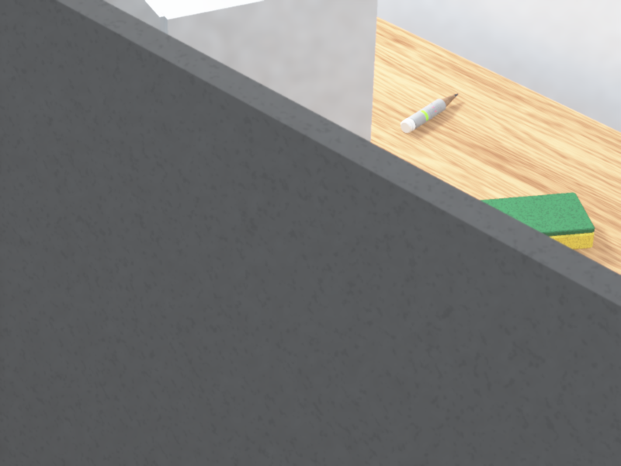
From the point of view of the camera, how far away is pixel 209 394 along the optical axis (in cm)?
112.9

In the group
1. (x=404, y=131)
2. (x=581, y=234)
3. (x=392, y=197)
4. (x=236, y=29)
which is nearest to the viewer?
(x=392, y=197)

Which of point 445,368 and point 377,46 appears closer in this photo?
point 445,368

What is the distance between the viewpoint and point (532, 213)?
6.356 ft

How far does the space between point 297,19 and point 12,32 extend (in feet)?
1.160

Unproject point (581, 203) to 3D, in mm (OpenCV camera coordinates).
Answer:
(280, -31, 1957)

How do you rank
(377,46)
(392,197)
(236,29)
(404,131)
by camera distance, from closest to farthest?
(392,197)
(236,29)
(404,131)
(377,46)

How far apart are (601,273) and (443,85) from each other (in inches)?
53.20

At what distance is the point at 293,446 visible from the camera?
108.5 centimetres

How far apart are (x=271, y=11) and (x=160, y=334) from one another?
370 millimetres

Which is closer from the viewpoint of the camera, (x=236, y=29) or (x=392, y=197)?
(x=392, y=197)

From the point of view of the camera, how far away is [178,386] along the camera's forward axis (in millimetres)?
1152

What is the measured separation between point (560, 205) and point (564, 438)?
105.7 cm

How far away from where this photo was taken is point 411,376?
3.215 feet

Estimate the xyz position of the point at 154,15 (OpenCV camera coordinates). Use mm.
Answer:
(-116, -162, 1403)

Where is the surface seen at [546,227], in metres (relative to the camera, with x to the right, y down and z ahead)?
(0.239, -0.005, 1.916)

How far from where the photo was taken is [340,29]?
1.466 m

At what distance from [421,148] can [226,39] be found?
694 millimetres

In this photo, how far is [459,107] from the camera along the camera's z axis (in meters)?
2.167

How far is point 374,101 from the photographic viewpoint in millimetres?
2174

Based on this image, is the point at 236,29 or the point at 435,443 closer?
the point at 435,443

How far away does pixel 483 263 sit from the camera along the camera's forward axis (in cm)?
90.6

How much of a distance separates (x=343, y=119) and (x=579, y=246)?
0.493 metres
